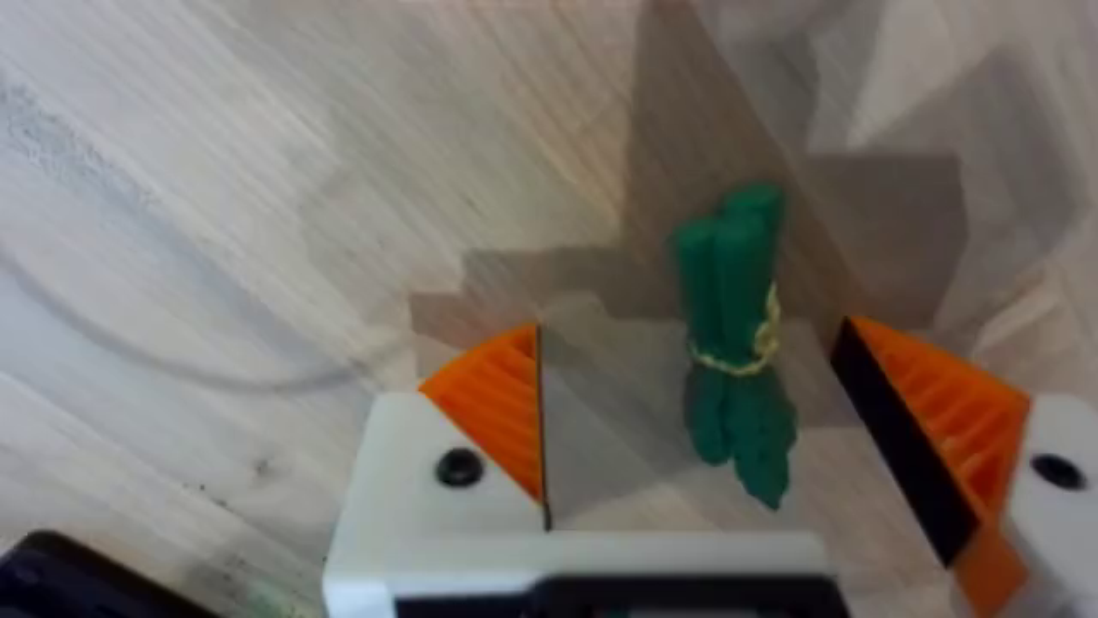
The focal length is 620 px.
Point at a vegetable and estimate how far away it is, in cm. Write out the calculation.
Location: (735, 335)
Endpoints: (689, 350), (778, 344)
Apparent size = sqrt((778 - 689)**2 + (350 - 344)**2) = 89 px
Real size ~ 2.5 cm
Distance = focal length * real size / apparent size = 620 * 2.5 / 89 = 17.4 cm
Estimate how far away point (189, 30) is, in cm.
14.8
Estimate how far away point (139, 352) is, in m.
0.20
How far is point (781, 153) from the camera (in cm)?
16.7
